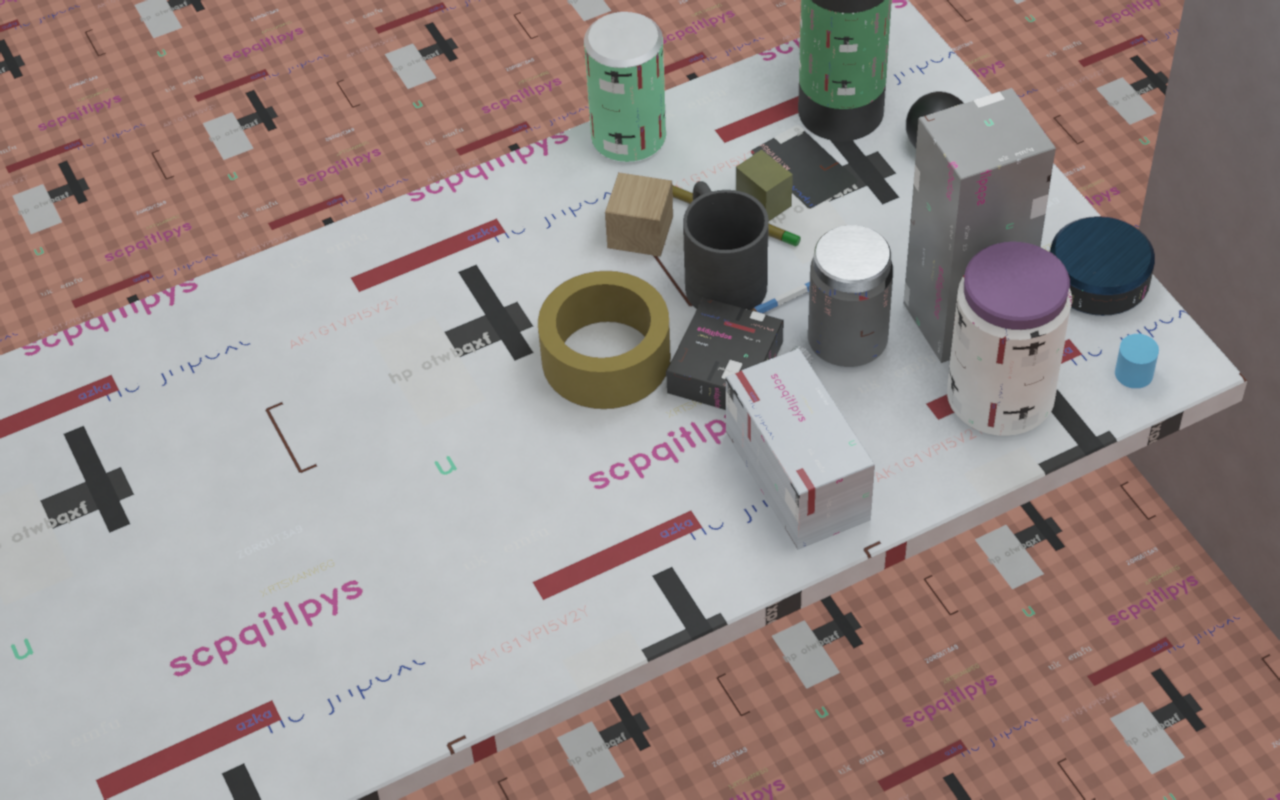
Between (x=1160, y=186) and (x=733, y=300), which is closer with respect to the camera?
(x=733, y=300)

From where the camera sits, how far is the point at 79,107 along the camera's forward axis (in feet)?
10.97

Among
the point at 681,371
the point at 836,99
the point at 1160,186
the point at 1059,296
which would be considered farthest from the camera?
the point at 1160,186

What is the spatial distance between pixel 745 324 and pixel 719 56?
61.81 inches

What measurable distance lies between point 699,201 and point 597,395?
182 millimetres

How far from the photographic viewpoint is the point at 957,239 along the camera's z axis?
1743 millimetres

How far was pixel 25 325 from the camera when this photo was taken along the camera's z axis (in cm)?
309.2

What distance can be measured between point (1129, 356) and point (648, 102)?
45.7 centimetres

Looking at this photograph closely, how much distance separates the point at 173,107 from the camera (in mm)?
3336

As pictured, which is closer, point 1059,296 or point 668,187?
point 1059,296

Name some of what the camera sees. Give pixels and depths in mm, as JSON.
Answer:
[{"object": "block", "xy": [639, 214], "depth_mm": 1908}, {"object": "mug", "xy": [725, 231], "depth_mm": 1910}]

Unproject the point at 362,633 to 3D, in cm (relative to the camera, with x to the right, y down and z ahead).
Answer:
(-20.7, 17.4, 172.2)

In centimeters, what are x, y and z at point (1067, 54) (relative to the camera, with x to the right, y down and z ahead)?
(61.8, -49.9, 333.8)

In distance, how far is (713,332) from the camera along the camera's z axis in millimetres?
1850

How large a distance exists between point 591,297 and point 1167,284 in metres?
0.99

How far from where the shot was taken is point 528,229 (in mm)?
1965

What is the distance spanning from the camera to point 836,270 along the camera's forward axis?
178.2 centimetres

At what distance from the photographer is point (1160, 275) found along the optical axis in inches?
103.75
